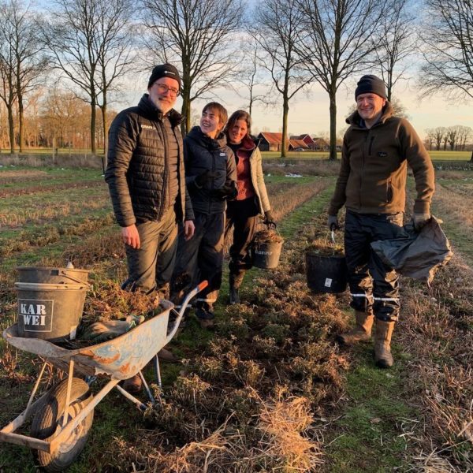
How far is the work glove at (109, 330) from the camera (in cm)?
231.2
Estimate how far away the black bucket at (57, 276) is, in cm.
211.3
